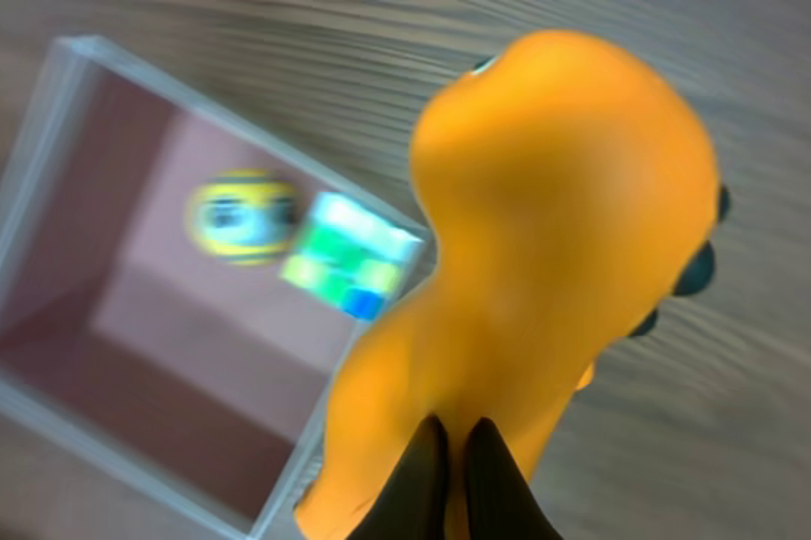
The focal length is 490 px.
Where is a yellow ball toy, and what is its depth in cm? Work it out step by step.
Pixel: (241, 212)
Edges: (242, 170), (242, 263)
Size in the image = 263 - 170 = 93 px
Physical size: about 5.3 cm
Distance = focal length * physical size / size in the image = 490 * 5.3 / 93 = 27.9 cm
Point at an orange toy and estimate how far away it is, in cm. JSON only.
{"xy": [508, 332], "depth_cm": 8.8}
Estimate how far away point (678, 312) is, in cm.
30.2
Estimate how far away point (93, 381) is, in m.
0.311
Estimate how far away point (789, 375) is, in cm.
29.9
